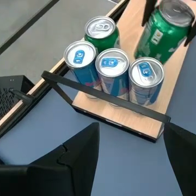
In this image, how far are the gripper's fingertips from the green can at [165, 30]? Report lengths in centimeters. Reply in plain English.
From the end effector fingertips to the green can at [165, 30] it is 19.7 cm.
